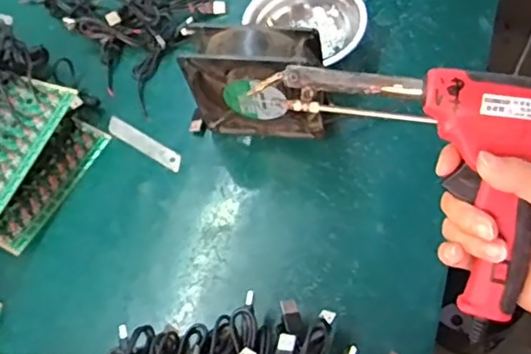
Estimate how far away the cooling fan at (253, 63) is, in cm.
55.5
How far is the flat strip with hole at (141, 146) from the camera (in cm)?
60.6
